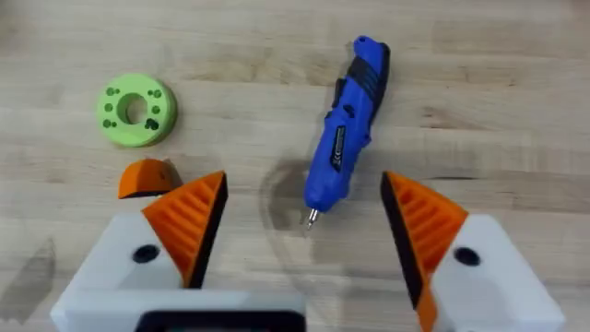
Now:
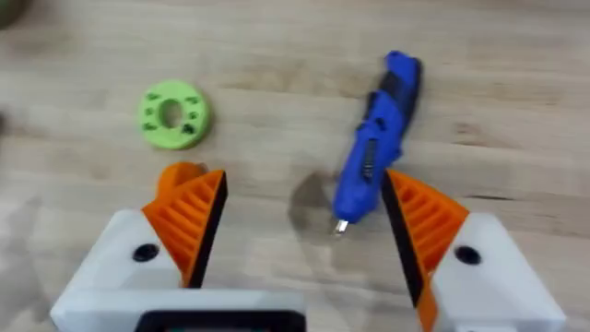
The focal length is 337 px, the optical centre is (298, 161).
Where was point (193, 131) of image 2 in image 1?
[156, 126]
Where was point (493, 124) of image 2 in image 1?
[458, 106]
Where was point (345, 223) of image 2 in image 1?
[315, 212]
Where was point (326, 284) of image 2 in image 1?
[302, 274]
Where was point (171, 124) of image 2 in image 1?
[132, 120]
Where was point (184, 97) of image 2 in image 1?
[146, 90]
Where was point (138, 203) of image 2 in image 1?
[103, 203]
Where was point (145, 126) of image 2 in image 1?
[104, 123]
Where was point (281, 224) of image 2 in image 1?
[250, 216]
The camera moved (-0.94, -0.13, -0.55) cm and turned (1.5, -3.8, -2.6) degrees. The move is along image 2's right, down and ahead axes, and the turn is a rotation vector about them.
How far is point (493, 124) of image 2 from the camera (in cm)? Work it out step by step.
Match in image 1: (458, 106)
Lens distortion: small
Without the rotation = (458, 106) rotated by (-1.5, 3.8, 2.6) degrees = (488, 121)
Parallax in x = 488 - 493 = -5 px, too small to triangulate
Depth ≈ 39.6 cm
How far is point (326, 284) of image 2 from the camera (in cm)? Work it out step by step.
Match in image 1: (302, 274)
Lens distortion: small
Without the rotation = (302, 274) rotated by (-1.5, 3.8, 2.6) degrees = (319, 285)
Parallax in x = 319 - 326 = -7 px, too small to triangulate
Depth ≈ 40.0 cm
